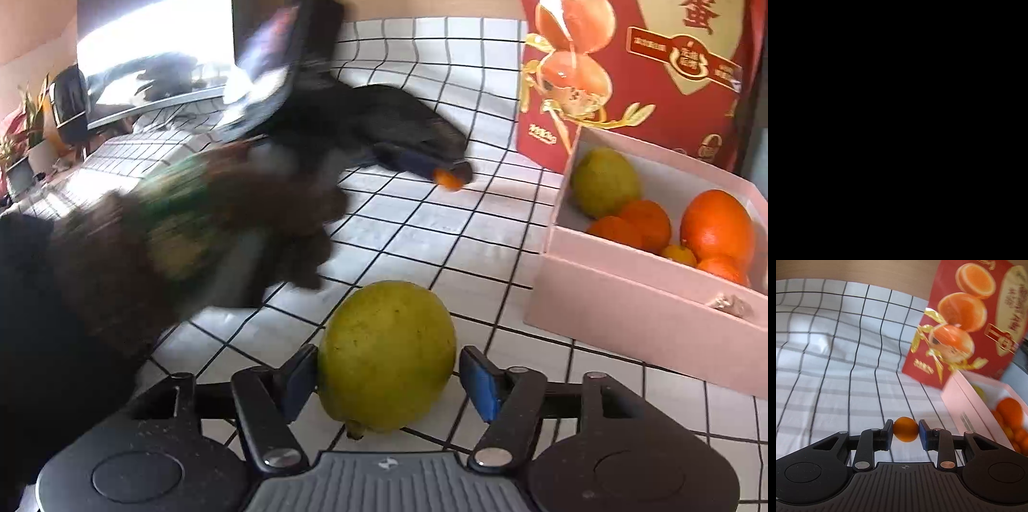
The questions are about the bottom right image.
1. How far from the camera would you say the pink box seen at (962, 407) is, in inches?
8.6 inches.
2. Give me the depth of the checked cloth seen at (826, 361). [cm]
21.7 centimeters.
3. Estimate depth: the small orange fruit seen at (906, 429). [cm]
13.1 centimeters.
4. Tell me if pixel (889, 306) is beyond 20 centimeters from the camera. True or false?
True.
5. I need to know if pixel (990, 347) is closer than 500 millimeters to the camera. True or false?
True.
